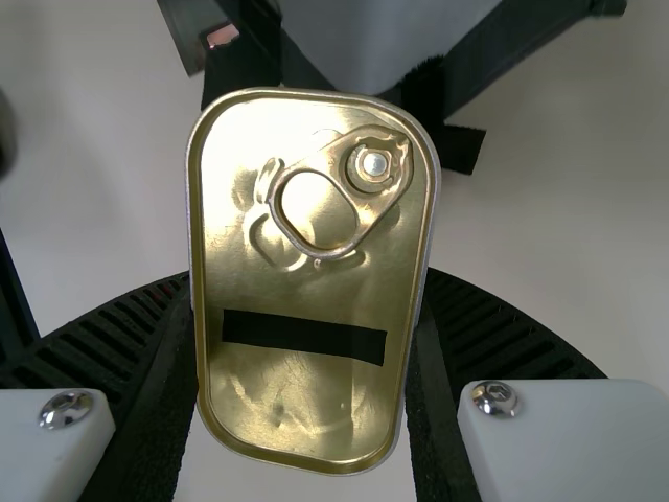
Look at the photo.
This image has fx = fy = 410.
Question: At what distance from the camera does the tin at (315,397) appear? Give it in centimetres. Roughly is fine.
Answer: Close to 10 centimetres.

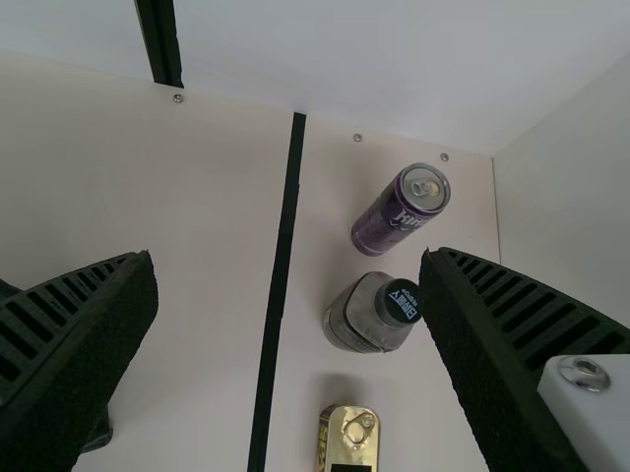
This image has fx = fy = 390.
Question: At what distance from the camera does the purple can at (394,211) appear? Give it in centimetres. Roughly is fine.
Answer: Close to 40 centimetres.

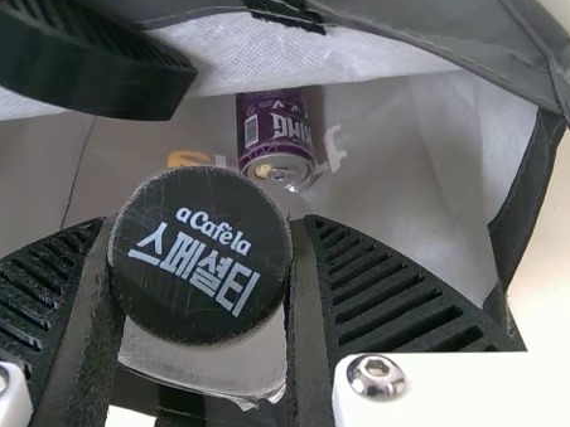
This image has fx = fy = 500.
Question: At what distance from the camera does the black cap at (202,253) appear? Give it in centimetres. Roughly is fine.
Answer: Close to 10 centimetres.

